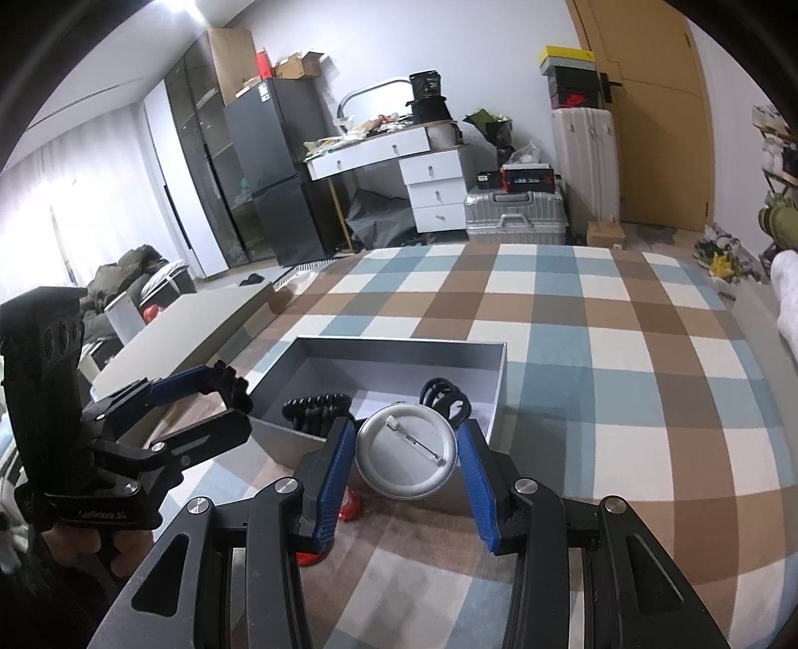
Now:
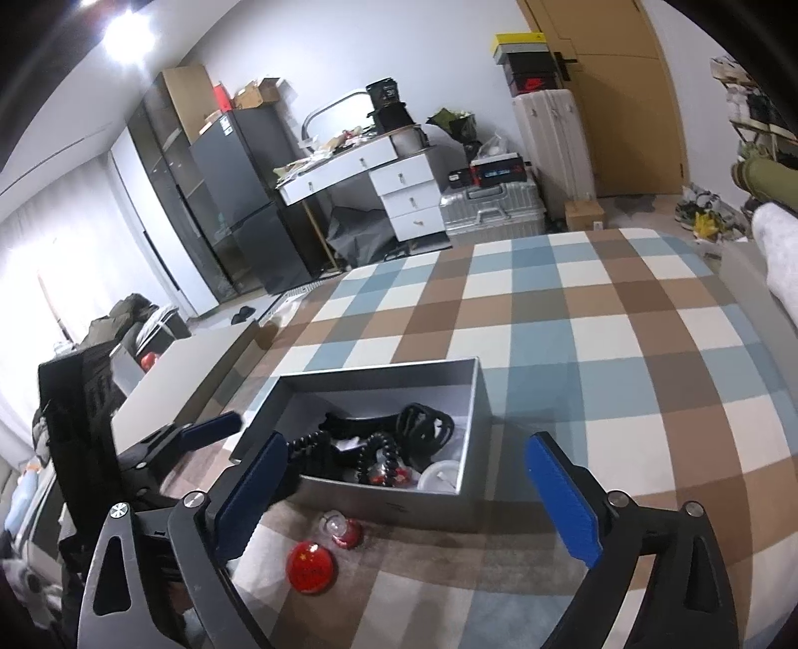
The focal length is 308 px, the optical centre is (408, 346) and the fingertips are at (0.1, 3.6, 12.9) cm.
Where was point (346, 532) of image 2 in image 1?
[346, 503]
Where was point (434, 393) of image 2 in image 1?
[455, 374]
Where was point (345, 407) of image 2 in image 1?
[358, 377]
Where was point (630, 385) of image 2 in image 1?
[639, 397]
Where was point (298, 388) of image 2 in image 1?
[313, 352]
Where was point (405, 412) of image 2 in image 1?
[425, 388]
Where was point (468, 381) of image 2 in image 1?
[494, 366]
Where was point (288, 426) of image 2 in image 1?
[298, 387]
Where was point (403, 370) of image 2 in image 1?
[427, 346]
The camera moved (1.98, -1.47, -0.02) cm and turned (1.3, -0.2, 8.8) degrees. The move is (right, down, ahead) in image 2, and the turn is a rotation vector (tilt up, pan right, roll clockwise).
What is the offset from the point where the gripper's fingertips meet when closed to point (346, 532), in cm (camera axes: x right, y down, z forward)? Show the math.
Match in image 1: (346, 503)
Lens distortion: too large to triangulate
Depth ~ 18.5 cm
Right of the camera ~ -4.3 cm
Down from the camera ~ 13.0 cm
Offset = (right, down, depth) - fingertips = (-4.3, 13.0, 18.5) - (0.1, 3.6, 12.9) = (-4.4, 9.4, 5.6) cm
Would closing now pinch that exact spot? no
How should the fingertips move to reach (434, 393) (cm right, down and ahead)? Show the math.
Match in image 1: (455, 374)
Lens distortion: small
Corrected for the turn = (455, 374) rotated by (-1.3, 0.2, -8.8) degrees = (460, 373)
Shift in x = 460 - 434 = 26 px
Pixels from centre = 460 - 408 = 52 px
Depth = (focal length * move right - pixels from centre * move ahead) / shift = (308 * 1.98 - 52 * (-0.02)) / 26 = (609.84 - (-1.04)) / 26 = 610.88 / 26 = 23.5 cm
Right of the camera = (x - centre x) * depth / focal length = (434 - 408) * 23.5 / 308 = 2.0 cm
Down from the camera = (y - centre y) * depth / focal length = (393 - 346) * 23.5 / 308 = 3.6 cm
Offset = (right, down, depth) - fingertips = (2.0, 3.6, 23.5) - (0.1, 3.6, 12.9) = (1.9, 0.0, 10.6) cm
Would closing now pinch that exact spot? no
